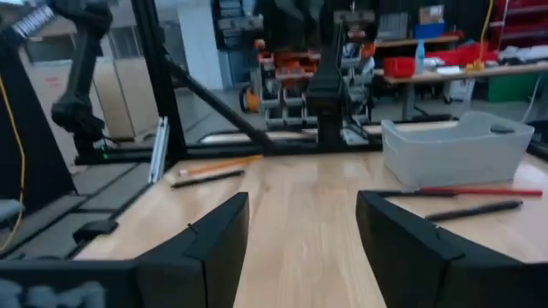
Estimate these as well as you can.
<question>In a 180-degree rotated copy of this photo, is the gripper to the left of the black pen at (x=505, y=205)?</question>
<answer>No.</answer>
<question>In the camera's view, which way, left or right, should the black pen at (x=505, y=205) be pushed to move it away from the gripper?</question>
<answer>Right.</answer>
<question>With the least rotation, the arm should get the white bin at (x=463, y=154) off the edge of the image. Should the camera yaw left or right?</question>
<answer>Left.</answer>
